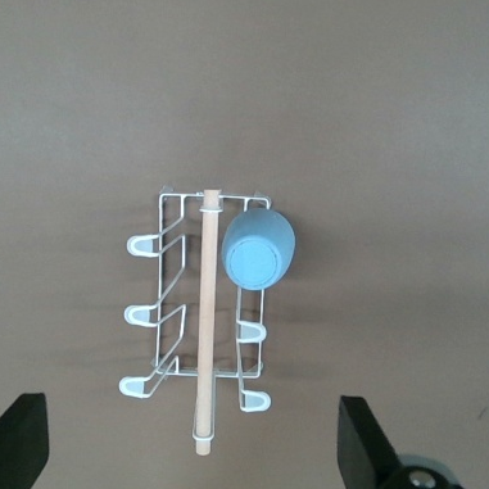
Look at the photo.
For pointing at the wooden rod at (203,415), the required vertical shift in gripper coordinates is down.
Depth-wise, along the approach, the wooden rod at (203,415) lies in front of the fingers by 11.3 in.
